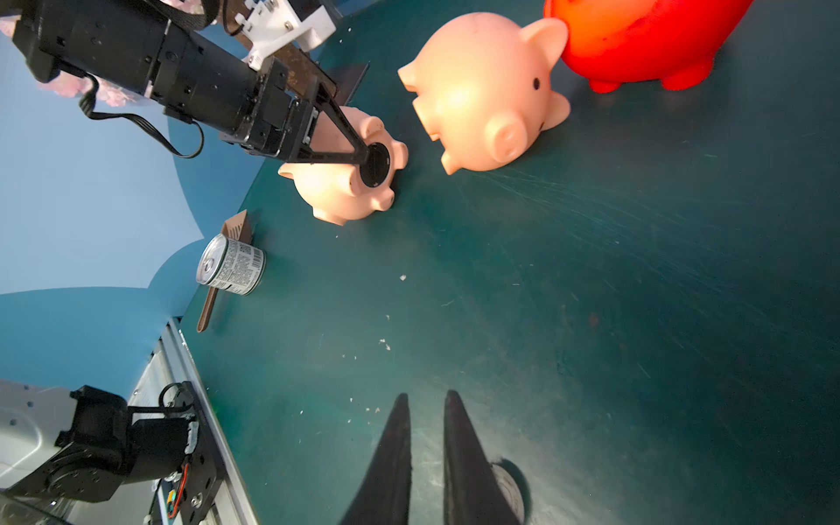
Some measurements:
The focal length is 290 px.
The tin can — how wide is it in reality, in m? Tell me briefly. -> Somewhere near 0.096 meters.
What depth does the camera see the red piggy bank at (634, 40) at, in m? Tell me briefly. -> Maybe 0.189 meters.
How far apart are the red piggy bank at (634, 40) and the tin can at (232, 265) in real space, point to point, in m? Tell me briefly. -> About 0.508 meters apart.
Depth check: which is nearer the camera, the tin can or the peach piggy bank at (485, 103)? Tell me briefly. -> The peach piggy bank is nearer the lens.
